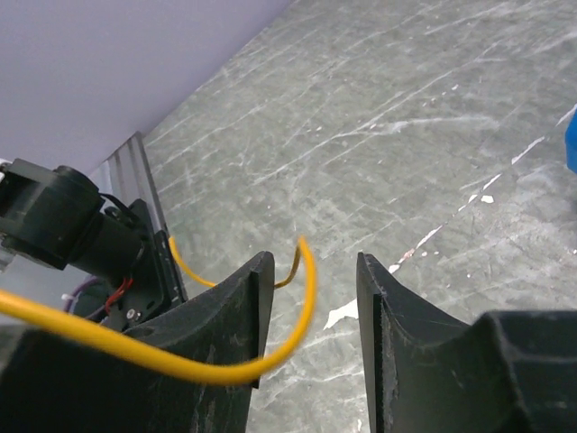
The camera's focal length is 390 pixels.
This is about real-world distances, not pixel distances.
straight-line distance the spot at pixel (534, 57) to the spot at pixel (151, 335):
366 millimeters
distance from the spot at pixel (87, 52) to the spot at pixel (462, 217):
583 millimeters
shallower of the spot at pixel (87, 52) and the spot at pixel (321, 157):
the spot at pixel (321, 157)
